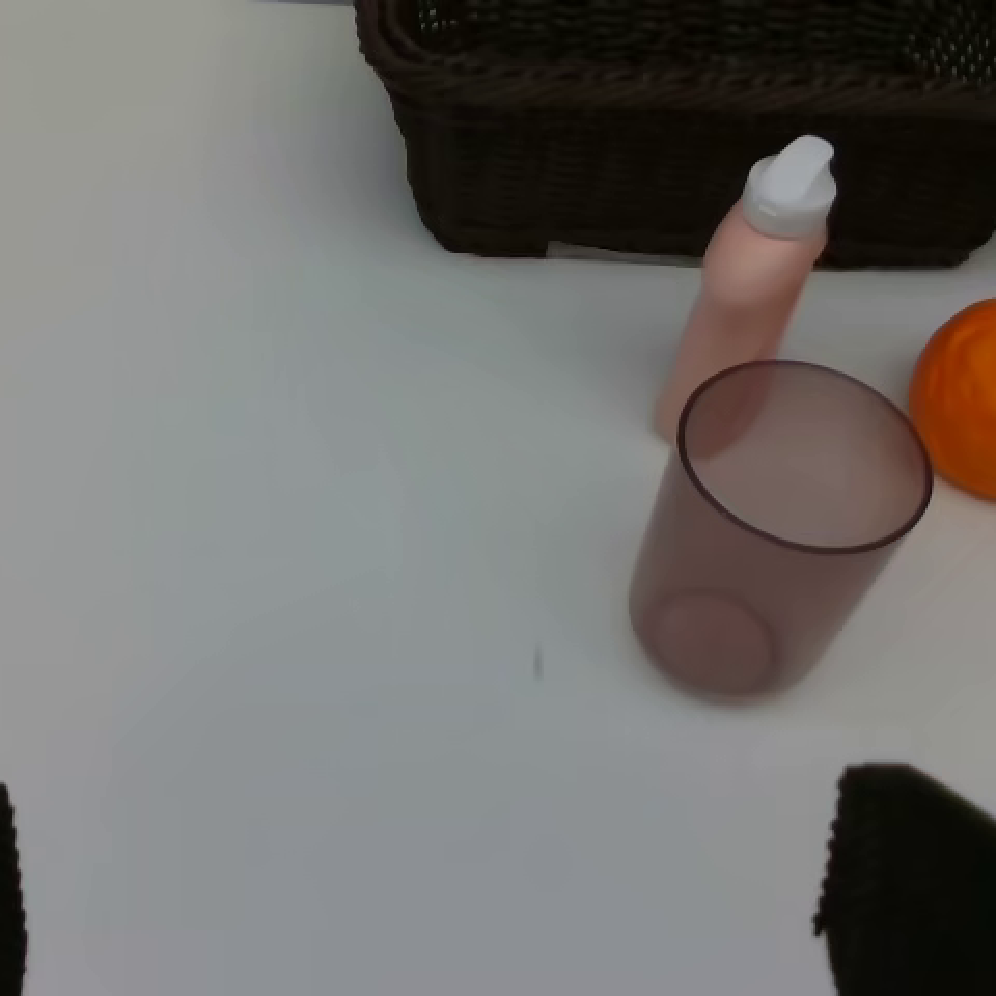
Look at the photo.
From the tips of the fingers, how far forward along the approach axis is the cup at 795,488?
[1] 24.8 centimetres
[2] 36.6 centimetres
1
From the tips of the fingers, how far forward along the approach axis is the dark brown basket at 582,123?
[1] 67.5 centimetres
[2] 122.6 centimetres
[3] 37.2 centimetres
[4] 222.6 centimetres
3
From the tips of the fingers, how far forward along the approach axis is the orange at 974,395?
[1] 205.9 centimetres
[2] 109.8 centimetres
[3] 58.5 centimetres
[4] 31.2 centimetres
4
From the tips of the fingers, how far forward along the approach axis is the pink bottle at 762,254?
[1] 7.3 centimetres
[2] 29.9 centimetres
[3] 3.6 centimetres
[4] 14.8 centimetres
2
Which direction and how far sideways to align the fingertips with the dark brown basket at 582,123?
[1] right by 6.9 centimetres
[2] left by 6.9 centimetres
1
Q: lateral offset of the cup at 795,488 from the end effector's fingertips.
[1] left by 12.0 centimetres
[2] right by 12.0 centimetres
2
